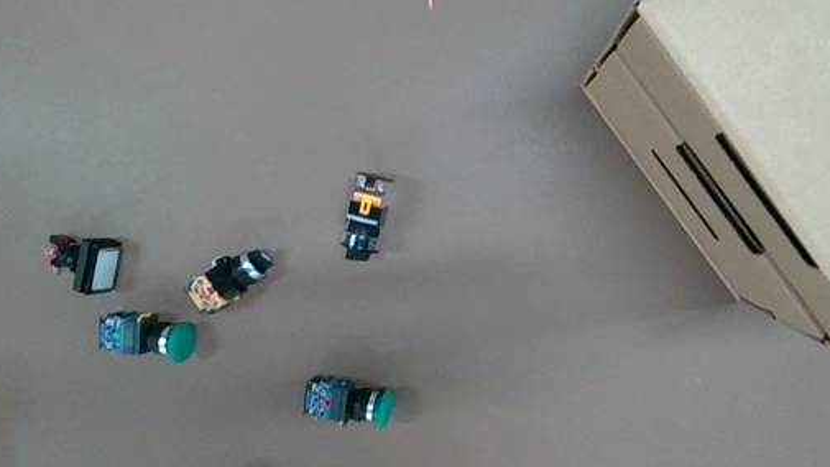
Order the green push buttons at (349,400) and the cardboard box at (820,115) by distance to the camera: which is closest?
A: the cardboard box
B: the green push buttons
A

Could you tell me whether the green push buttons at (349,400) would fit into a gap 0.099 m wide?
A: Yes
B: No
A

What does the green push buttons at (349,400) measure lengthwise?
A: 0.038 m
B: 0.056 m
C: 0.082 m
C

